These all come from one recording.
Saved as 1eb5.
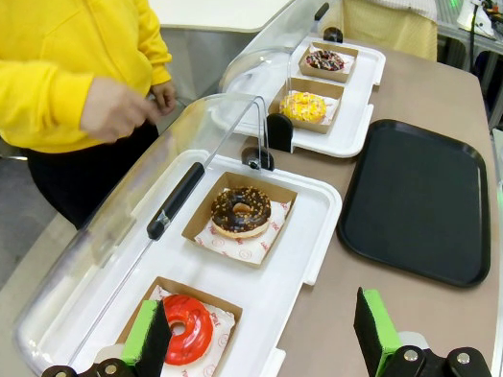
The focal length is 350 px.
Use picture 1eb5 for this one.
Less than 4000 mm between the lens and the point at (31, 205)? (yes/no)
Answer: yes
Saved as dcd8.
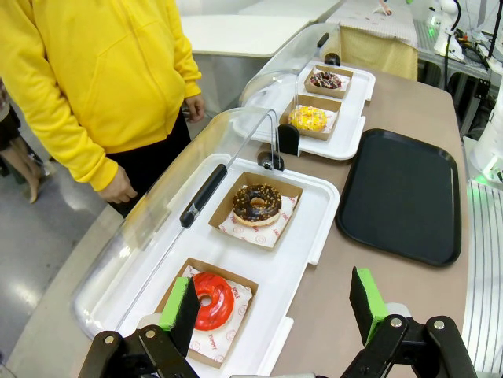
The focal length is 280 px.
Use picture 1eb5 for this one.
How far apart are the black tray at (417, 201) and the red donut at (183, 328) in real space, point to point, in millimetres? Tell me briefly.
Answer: 431 mm
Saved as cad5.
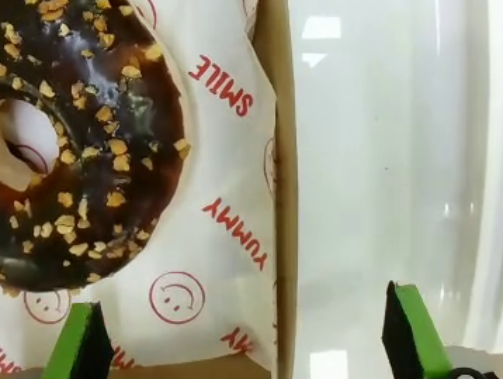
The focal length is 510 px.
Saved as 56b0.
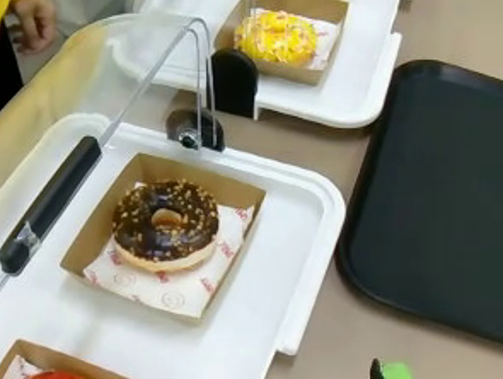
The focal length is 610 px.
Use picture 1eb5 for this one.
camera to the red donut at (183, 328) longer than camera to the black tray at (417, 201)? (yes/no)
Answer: no
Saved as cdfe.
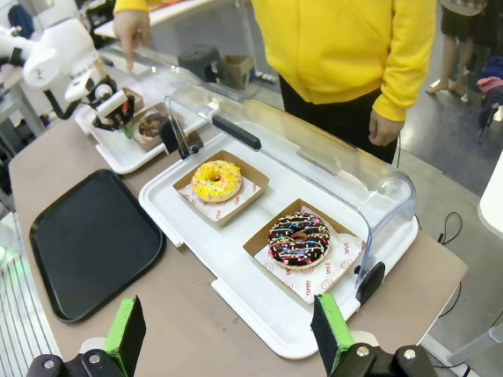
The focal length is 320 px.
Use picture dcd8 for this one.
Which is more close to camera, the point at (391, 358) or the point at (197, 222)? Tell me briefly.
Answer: The point at (391, 358).
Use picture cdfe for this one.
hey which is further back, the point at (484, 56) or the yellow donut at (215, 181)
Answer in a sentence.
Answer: The point at (484, 56) is the more distant one.
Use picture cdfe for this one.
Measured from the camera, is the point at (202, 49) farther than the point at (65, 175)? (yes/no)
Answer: yes
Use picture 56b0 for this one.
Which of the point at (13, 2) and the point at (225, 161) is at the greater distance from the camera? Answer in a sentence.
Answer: I'd go with the point at (13, 2).
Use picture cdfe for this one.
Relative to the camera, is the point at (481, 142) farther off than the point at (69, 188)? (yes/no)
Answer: yes
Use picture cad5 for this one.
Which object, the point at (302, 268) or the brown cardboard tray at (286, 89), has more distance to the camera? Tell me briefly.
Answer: The point at (302, 268).
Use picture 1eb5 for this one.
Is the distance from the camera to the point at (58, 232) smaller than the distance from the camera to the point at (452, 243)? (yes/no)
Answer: no
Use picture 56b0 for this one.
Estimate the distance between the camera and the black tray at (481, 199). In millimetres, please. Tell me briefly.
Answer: Depth: 586 mm.
